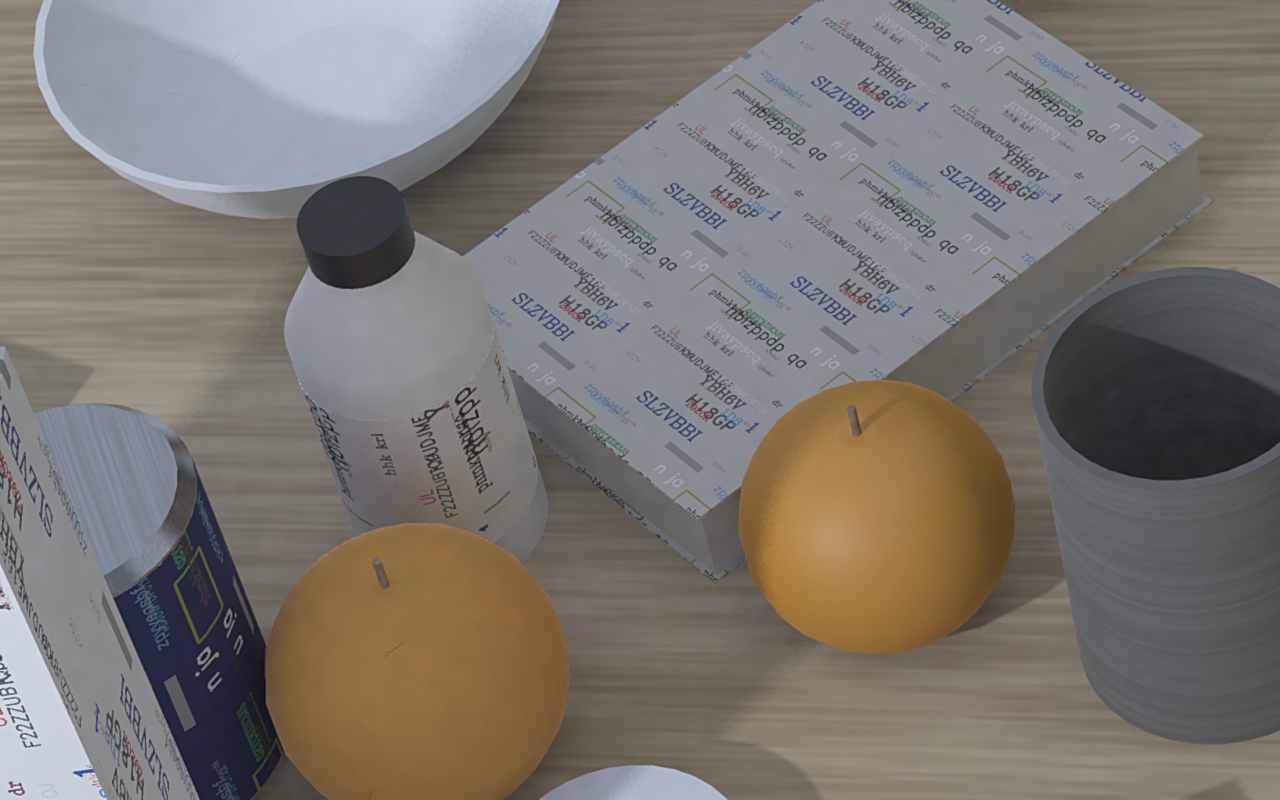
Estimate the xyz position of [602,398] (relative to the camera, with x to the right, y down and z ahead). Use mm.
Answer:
(-11, 0, 1306)

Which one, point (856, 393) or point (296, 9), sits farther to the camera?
point (296, 9)

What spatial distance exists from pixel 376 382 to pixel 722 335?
0.397 ft

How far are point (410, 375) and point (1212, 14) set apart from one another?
311 millimetres

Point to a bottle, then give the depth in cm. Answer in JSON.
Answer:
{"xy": [408, 374], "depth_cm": 124.0}

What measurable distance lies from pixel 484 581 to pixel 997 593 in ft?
0.495

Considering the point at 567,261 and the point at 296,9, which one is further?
the point at 296,9

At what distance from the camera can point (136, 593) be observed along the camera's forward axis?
1.189m

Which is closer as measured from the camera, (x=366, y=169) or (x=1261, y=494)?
(x=1261, y=494)

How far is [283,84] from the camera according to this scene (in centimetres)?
145.8

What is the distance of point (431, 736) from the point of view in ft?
3.935

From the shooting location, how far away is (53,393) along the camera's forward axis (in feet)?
4.560

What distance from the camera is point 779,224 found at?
1.339 m

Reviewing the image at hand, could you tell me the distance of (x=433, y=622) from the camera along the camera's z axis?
120.2 cm

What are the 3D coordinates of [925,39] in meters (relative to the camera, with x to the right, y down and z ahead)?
(0.086, -0.109, 1.380)

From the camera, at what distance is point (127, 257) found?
1.424 m

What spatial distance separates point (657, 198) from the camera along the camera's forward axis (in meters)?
1.356

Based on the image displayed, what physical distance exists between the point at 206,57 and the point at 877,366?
0.288 m
